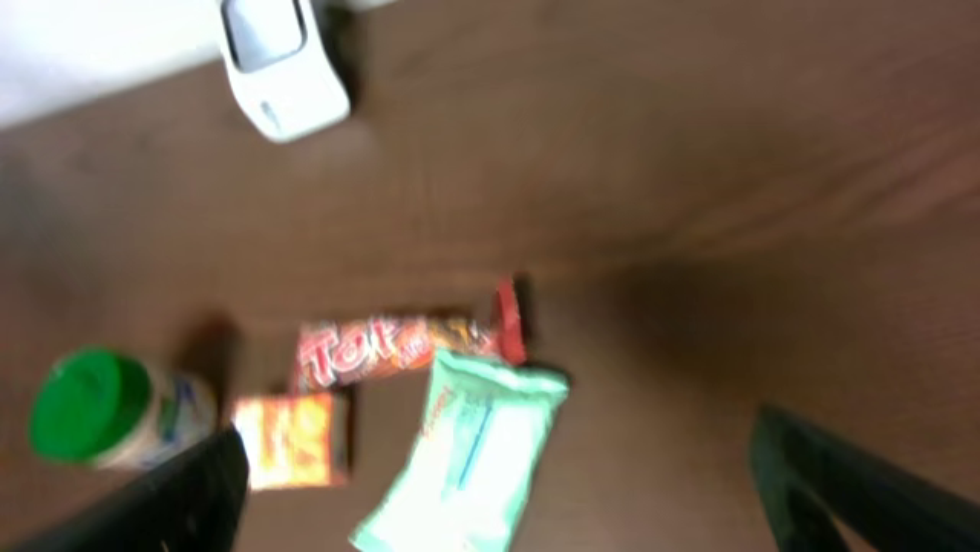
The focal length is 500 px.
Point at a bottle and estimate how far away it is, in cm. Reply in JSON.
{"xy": [120, 414], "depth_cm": 28.3}
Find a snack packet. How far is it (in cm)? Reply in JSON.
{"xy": [450, 508], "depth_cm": 27.3}
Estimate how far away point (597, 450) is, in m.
0.28
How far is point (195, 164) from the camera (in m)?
0.47
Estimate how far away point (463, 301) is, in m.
0.34
